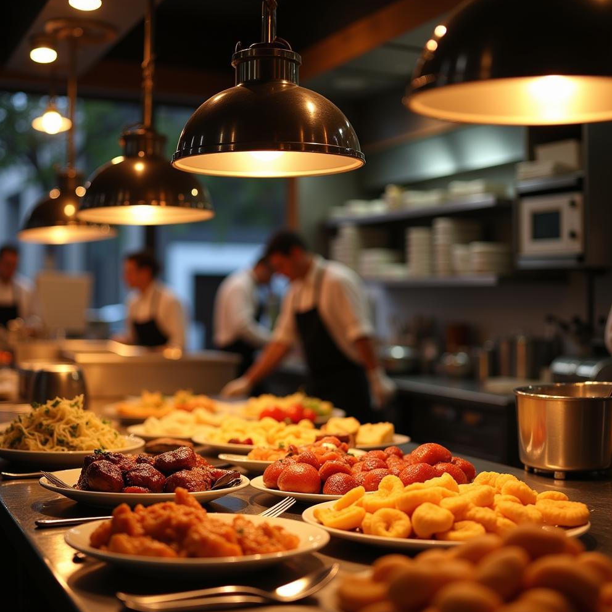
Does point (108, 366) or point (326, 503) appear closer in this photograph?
point (326, 503)

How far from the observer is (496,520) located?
1.45 metres

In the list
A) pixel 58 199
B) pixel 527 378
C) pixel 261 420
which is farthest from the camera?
pixel 527 378

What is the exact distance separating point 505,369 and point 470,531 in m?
3.77

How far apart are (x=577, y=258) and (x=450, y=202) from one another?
1235 mm

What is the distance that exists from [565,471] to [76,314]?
578cm

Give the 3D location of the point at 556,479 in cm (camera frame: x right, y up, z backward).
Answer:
(62, -43, -212)

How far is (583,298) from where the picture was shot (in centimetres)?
486

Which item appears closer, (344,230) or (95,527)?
(95,527)

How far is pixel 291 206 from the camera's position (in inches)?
271

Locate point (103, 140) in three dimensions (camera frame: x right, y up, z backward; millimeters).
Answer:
(-1777, 1453, -7542)

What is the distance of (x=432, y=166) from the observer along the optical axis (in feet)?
20.1

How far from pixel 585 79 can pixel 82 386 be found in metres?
2.00

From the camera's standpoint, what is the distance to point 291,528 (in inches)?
58.1

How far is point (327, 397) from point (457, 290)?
1447mm

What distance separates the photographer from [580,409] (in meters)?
2.02

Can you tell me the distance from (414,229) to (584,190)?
1.67 meters

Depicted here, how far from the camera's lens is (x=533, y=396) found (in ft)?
6.80

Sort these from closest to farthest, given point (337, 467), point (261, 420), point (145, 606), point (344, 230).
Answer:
point (145, 606) < point (337, 467) < point (261, 420) < point (344, 230)

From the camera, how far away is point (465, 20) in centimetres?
137

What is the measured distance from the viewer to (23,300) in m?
7.29

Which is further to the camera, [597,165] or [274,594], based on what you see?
[597,165]

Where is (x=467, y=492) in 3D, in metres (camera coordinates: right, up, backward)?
(0.29, -0.33, -1.55)
